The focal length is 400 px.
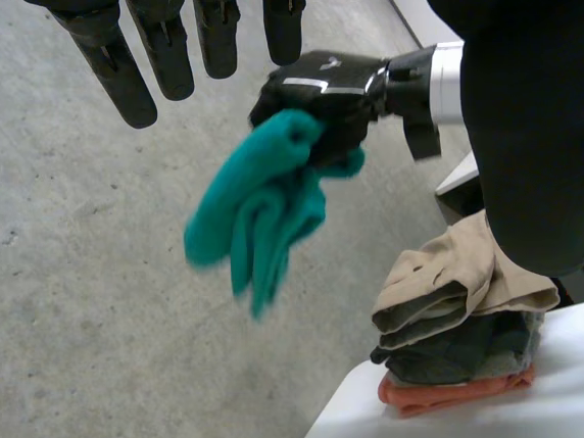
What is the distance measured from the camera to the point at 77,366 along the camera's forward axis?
576 millimetres

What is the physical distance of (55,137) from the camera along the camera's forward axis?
69.8 cm

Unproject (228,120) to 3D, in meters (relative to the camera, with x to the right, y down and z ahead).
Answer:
(-0.162, -0.250, 1.020)

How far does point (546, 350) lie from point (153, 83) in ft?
2.98

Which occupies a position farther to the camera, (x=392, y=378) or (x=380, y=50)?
(x=380, y=50)

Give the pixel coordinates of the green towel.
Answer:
(260,209)

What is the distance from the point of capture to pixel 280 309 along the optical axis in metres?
0.87

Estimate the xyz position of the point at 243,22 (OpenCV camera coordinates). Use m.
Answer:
(-0.154, -0.625, 1.270)

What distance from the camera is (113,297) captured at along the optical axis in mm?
650

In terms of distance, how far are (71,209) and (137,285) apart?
6.49 inches

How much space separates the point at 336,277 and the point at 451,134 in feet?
5.11

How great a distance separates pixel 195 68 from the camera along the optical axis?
1018mm

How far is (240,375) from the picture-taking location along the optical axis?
742mm

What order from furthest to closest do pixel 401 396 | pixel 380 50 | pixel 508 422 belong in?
pixel 380 50
pixel 401 396
pixel 508 422

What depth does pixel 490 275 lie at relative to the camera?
0.52m

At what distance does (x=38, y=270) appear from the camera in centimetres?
59.4

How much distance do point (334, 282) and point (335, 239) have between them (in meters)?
0.13

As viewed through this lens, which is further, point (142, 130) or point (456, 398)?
point (142, 130)
